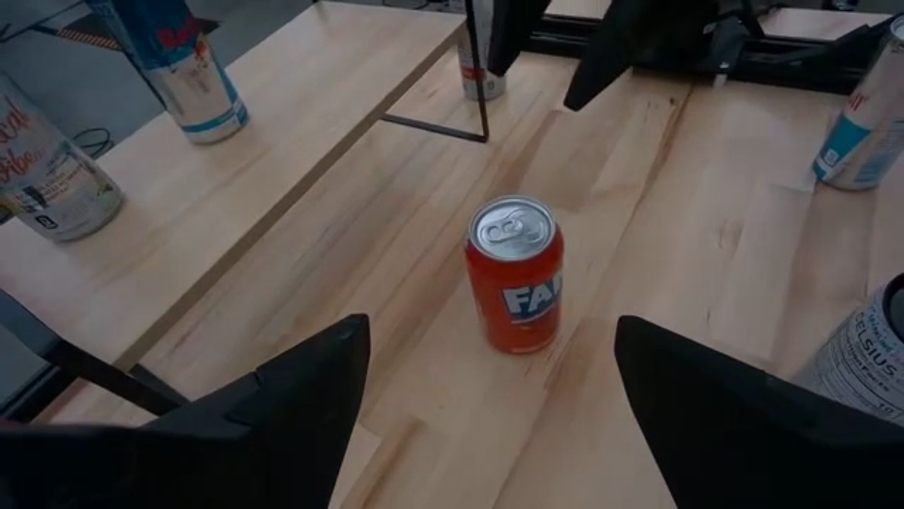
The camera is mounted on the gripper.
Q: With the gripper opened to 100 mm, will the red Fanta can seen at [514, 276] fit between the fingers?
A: Yep.
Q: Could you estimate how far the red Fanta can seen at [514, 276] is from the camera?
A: I'd estimate 0.280 m.
